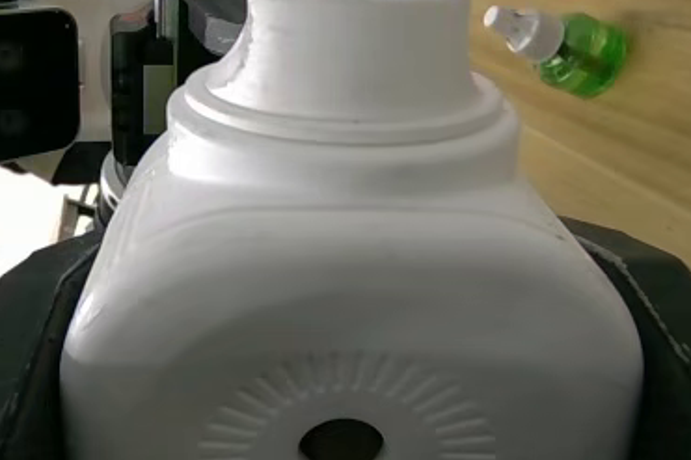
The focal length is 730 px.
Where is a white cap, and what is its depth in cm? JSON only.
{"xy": [531, 34], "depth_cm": 38.3}
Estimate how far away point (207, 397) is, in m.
0.07
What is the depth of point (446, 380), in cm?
6.7
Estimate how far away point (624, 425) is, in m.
0.07
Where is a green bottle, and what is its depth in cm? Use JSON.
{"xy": [578, 49], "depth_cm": 38.6}
